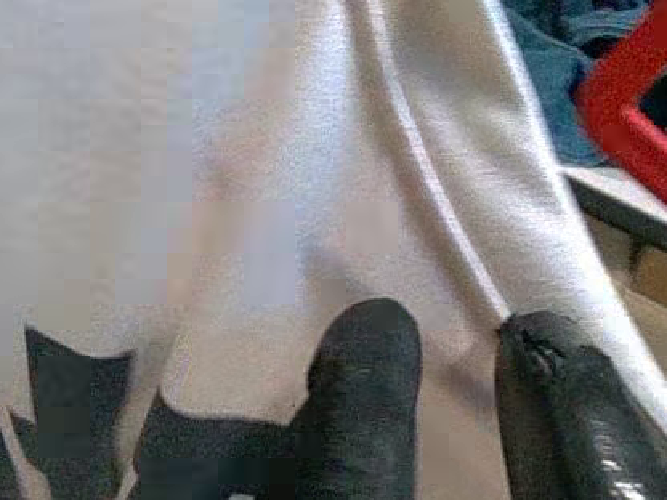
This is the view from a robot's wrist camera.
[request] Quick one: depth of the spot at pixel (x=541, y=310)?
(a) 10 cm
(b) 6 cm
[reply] a
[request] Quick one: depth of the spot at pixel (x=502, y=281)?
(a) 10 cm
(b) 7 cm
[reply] a
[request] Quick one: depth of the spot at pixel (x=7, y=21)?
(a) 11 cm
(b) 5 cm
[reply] a
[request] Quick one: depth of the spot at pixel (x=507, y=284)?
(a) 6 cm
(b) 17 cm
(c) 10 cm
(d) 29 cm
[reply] c
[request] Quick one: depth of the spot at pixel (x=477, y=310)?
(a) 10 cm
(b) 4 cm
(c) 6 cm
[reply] a
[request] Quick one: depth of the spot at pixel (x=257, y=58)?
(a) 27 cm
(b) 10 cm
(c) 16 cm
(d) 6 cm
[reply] b
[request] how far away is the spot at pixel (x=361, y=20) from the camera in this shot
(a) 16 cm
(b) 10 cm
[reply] b
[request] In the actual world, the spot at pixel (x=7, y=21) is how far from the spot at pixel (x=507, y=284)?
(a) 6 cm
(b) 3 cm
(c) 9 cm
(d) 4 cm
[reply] c
